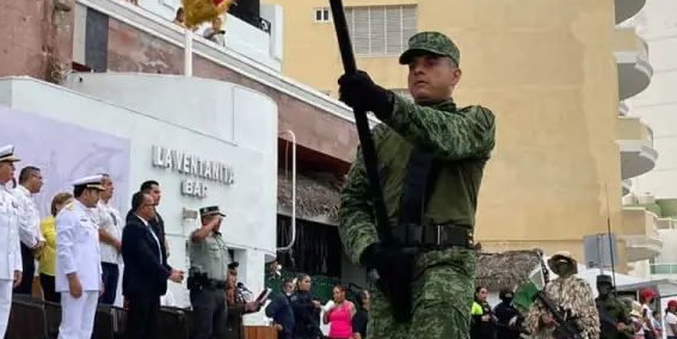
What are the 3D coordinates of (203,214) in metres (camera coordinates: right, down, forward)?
(-1.36, 0.45, 12.46)

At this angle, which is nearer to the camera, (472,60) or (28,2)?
(28,2)

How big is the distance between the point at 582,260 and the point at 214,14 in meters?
36.4

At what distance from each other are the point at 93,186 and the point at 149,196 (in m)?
0.52

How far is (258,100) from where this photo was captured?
21.7m

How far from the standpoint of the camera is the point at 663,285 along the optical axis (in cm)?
3053

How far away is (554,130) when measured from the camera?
135ft

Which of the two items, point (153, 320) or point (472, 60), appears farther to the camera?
point (472, 60)

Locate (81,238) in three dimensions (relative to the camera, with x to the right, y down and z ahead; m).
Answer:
(-2.27, 0.61, 10.95)

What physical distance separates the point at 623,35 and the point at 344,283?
55.8 feet

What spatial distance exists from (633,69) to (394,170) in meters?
39.3

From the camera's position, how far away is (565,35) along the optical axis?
1629 inches

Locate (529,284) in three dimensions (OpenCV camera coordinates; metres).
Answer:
(3.98, 2.40, 25.53)

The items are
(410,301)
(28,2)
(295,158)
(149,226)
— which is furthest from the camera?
(295,158)

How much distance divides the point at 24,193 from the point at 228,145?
9.10 metres

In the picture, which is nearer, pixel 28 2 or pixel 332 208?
pixel 28 2

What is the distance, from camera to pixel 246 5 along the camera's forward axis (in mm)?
28620

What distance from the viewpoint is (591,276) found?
31.2 metres

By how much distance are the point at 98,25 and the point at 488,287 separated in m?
10.3

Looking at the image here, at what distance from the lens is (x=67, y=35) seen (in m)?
18.8

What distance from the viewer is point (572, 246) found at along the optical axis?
1599 inches

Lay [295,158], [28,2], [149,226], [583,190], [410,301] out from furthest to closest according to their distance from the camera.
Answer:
[583,190] → [295,158] → [28,2] → [149,226] → [410,301]

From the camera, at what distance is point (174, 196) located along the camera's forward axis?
1818 cm
